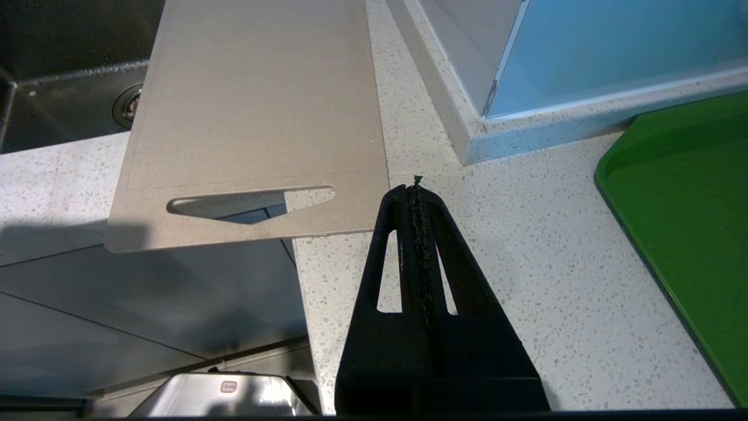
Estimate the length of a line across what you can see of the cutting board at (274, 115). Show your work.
True size: about 24.7 cm
Edges: (133, 127), (378, 107)
Size in the image = sqrt((378 - 133)^2 + (127 - 107)^2) = 246 px
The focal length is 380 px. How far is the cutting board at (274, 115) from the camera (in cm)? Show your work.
Depth = focal length * true size / size in the image = 380 * 24.7 / 246 = 38.2 cm
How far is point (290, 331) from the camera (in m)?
0.950
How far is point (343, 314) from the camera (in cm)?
29.0
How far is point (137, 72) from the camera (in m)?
0.703
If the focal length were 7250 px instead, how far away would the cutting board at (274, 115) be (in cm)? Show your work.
Depth = focal length * true size / size in the image = 7250 * 24.7 / 246 = 727.9 cm
